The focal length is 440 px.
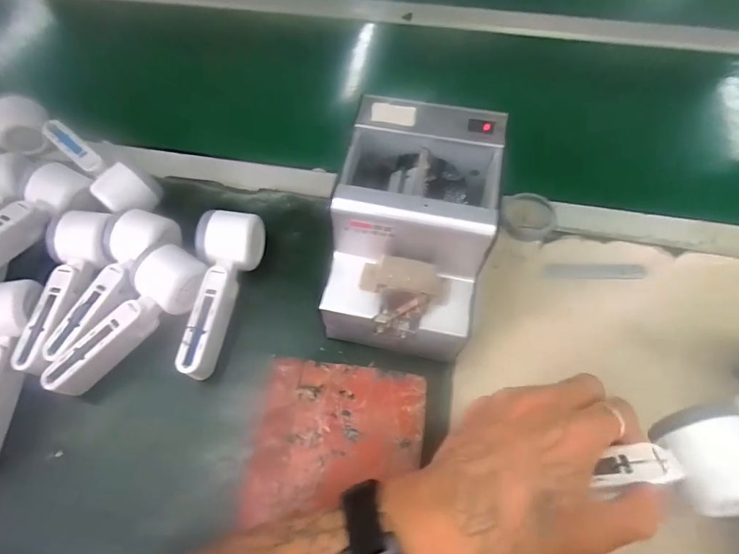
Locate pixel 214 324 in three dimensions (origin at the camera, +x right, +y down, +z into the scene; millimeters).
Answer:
(-143, 44, 399)

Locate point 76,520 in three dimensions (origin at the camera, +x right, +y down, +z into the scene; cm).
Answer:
(-24.6, 20.4, 35.9)

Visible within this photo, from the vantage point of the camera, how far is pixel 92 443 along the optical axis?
15.22 inches

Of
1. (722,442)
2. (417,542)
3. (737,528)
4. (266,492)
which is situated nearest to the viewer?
(417,542)

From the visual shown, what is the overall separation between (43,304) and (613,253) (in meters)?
0.559

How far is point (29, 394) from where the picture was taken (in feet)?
1.261

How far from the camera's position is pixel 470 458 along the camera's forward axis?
255 millimetres

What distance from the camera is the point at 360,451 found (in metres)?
0.349

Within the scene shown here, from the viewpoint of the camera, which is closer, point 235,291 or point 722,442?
point 722,442

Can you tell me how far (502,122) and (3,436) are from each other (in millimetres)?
499

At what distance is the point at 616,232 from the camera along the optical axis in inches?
18.85

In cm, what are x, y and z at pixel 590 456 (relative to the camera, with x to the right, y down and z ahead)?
(11.9, 9.7, 24.3)

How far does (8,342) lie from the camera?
376 millimetres

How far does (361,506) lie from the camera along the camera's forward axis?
9.95 inches

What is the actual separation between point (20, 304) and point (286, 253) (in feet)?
0.811

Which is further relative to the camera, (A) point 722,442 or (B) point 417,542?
(A) point 722,442

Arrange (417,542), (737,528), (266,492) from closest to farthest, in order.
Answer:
(417,542) → (266,492) → (737,528)

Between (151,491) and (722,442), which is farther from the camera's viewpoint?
(151,491)

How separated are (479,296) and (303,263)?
0.605 ft

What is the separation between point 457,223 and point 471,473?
0.167m

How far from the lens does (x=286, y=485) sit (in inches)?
13.11

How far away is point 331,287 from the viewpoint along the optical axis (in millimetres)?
367

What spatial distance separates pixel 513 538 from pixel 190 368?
0.911 ft
